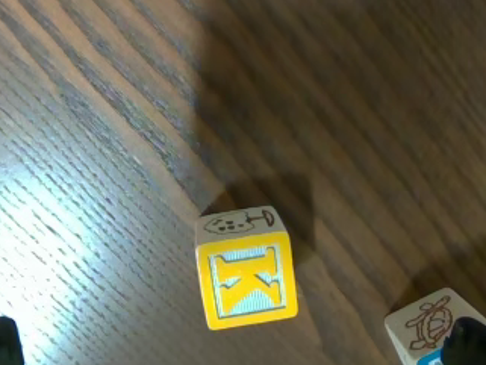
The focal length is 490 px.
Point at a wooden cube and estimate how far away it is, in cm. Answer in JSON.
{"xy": [244, 253], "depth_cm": 15.4}
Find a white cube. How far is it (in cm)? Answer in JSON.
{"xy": [418, 324], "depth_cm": 18.3}
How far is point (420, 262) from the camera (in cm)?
19.2
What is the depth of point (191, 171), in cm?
17.8
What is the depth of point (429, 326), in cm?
18.0
